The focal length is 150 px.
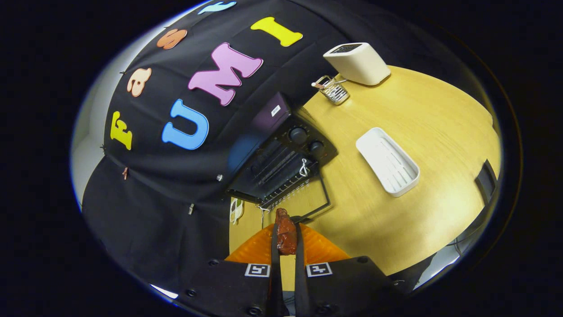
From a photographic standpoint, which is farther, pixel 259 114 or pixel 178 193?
pixel 178 193

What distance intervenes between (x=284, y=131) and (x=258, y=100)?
0.565 meters

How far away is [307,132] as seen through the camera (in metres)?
0.317

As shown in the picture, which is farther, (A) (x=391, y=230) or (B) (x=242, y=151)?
(B) (x=242, y=151)

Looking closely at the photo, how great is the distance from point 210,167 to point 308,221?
2.752ft

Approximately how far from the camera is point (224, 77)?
2.133ft

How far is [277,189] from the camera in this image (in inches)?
18.14

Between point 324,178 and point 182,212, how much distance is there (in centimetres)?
116.7

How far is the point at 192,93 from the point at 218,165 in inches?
22.70

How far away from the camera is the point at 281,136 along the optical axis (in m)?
0.316

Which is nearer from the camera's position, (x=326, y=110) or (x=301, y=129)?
(x=301, y=129)

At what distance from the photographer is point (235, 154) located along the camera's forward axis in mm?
470

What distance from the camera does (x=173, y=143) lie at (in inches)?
31.53

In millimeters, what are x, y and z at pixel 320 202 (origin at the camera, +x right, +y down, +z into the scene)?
(97, 126, 350)

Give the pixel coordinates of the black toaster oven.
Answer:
(281,164)

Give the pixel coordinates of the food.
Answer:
(286, 234)

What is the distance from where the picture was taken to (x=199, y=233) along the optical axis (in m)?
0.883

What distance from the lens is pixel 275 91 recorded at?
2.446 ft

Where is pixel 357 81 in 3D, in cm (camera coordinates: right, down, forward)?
(28.5, -33.8, 43.4)
